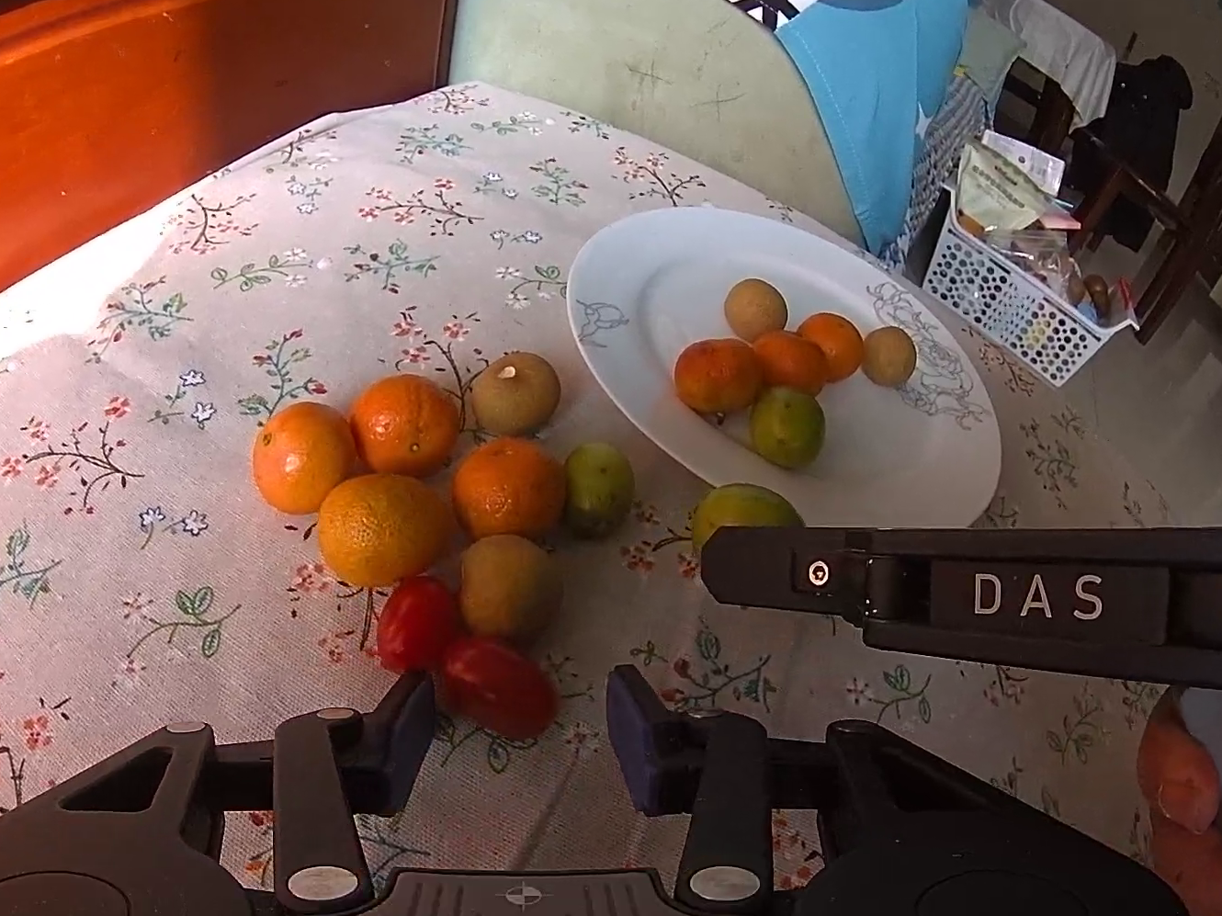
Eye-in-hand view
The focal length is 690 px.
### What size is the green fruit along its longest edge? Give it in cm.
about 2.9cm

### Tell me the distance from the viewpoint to the blue cloth. Give it in cm.
about 27.6cm

### Tell me: the white basket or the black bar, which is nearer the camera?
the black bar

### How long would a straight line from the black bar seen at (985, 596) to the white basket seen at (1003, 298) be? Give it in cm.
about 125.4cm

### Which one is more in the foreground, the green fruit or the plate?
the green fruit

